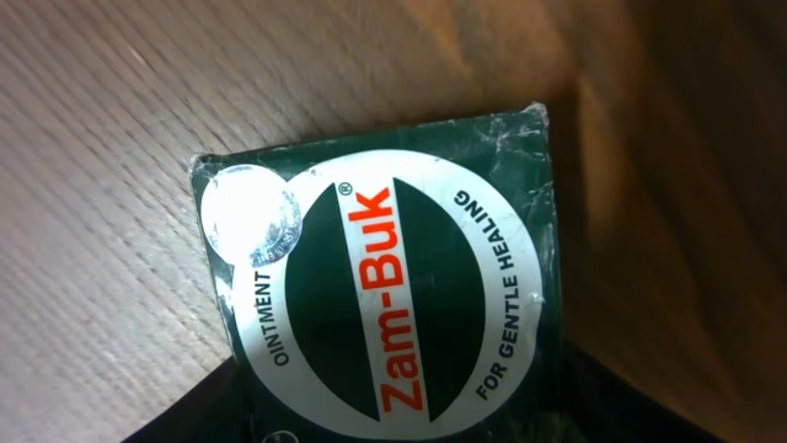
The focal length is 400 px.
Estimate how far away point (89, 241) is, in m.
0.102
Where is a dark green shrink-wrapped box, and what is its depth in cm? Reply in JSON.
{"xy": [381, 233], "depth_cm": 6.8}
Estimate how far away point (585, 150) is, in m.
0.091
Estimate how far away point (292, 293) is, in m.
0.070
